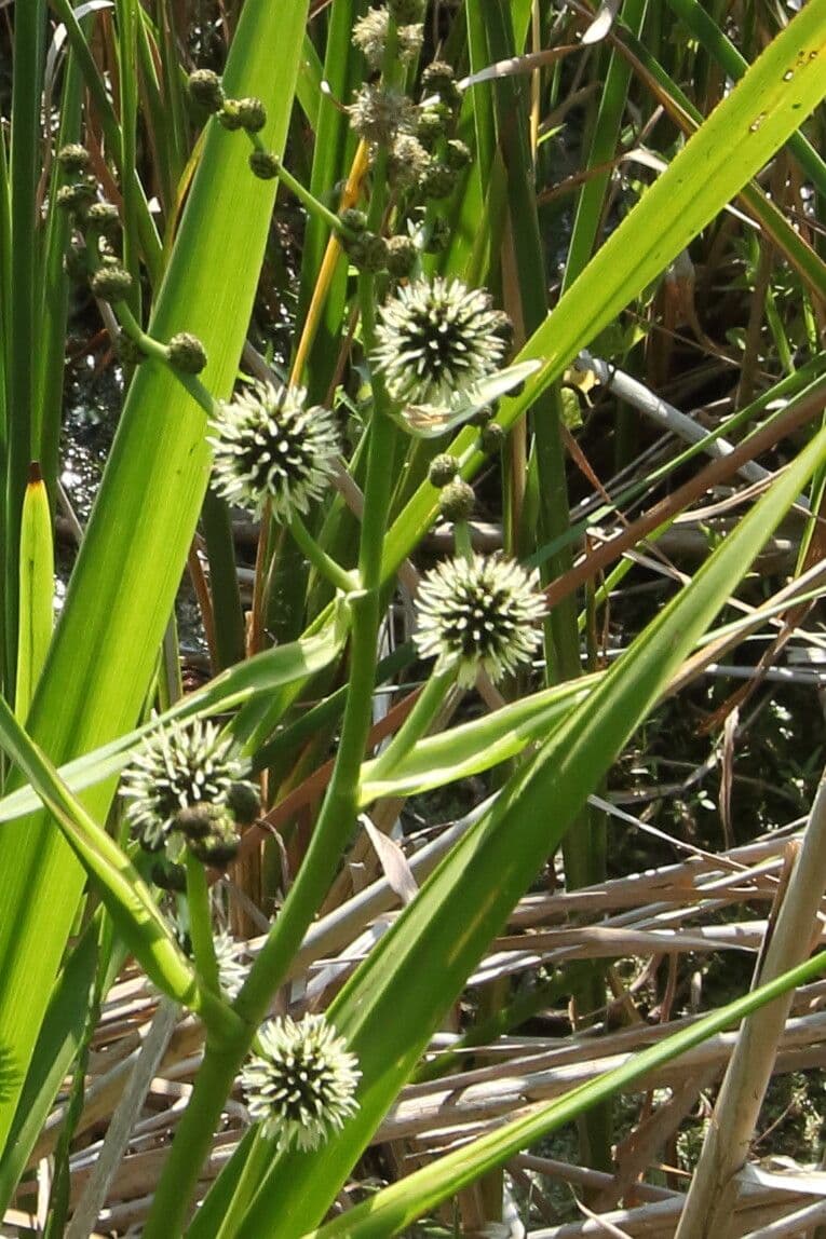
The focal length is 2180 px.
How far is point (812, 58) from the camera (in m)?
0.384
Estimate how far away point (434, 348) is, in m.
0.350
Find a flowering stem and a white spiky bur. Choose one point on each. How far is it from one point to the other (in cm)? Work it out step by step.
Flowering stem: at (201, 923), depth ≈ 34.8 cm
White spiky bur: at (273, 450), depth ≈ 35.6 cm
Difference in the image plane ≈ 7.7 cm
Depth difference = 35.6 − 34.8 = 0.8 cm
Straight-line distance = √(difference in the image plane² + depth difference²) = √(7.7² + 0.8²) = 7.7 cm
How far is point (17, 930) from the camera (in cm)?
40.7
